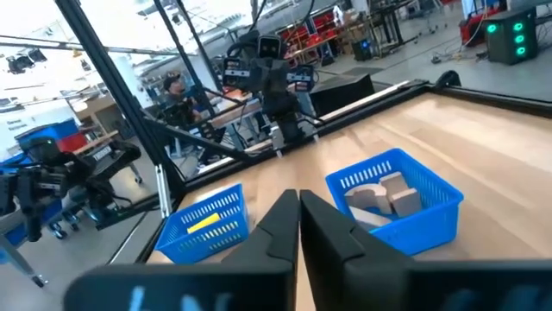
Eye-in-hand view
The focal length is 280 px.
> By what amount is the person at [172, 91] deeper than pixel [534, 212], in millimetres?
Around 3183 mm, I think.
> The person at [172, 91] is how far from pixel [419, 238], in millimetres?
Around 3594 mm, point to point.
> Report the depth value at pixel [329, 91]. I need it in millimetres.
2654 mm from the camera.
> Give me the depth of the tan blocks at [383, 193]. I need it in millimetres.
That's 355 mm.
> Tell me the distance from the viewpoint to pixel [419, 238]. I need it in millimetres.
Depth: 277 mm.
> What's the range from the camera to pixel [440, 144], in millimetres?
The depth is 464 mm.
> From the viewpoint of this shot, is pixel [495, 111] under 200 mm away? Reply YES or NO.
NO.
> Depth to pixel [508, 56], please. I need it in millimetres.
I'd say 2886 mm.
